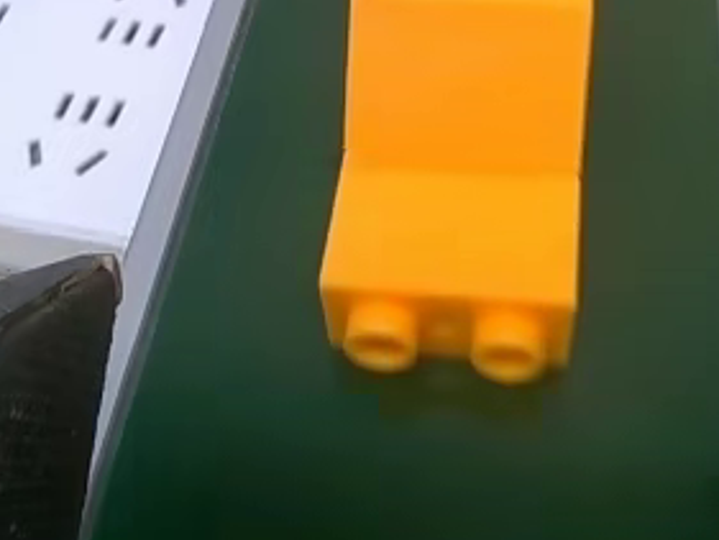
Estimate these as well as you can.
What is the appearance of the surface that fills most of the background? The surface is dark green and appears smooth and plain.
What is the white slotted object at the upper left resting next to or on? On the green surface
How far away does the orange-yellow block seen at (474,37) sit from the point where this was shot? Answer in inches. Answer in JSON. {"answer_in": 4.8}
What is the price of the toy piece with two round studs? The price cannot be determined from the photo.
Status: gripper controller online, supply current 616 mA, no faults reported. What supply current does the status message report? The status message reports a supply current of 616 mA.
